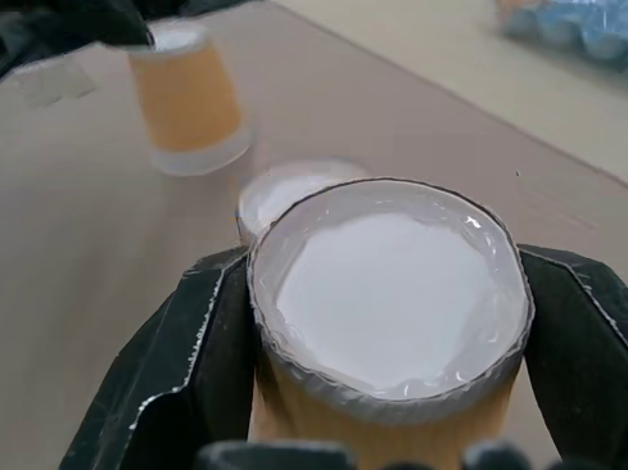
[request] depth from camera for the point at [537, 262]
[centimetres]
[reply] 8.8cm
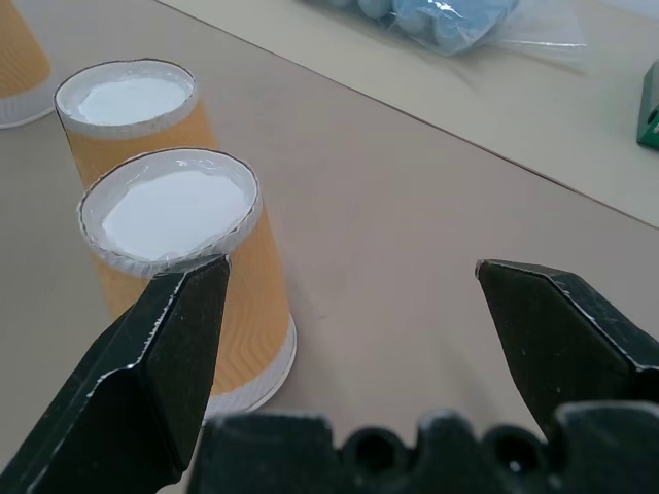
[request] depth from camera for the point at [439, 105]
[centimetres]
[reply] 32.6cm
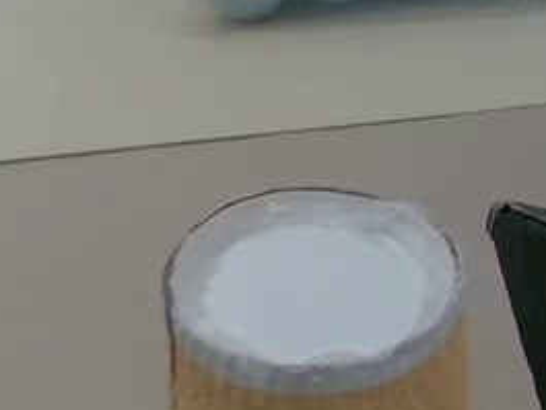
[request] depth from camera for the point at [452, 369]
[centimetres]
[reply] 14.4cm
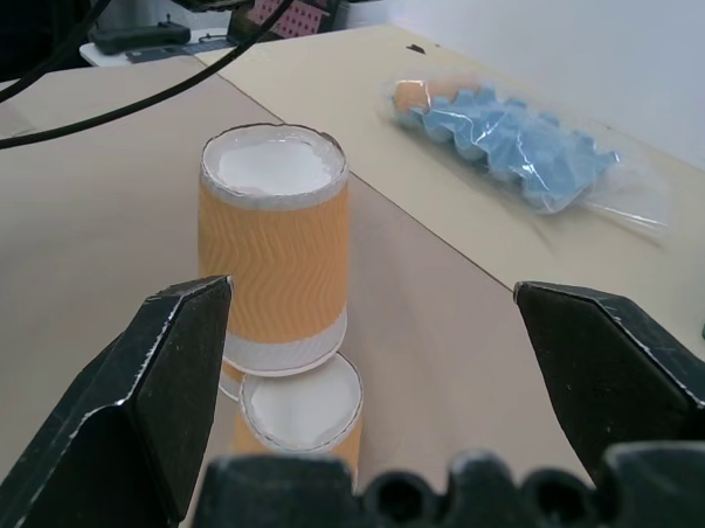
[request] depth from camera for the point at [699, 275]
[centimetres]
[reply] 42.0cm
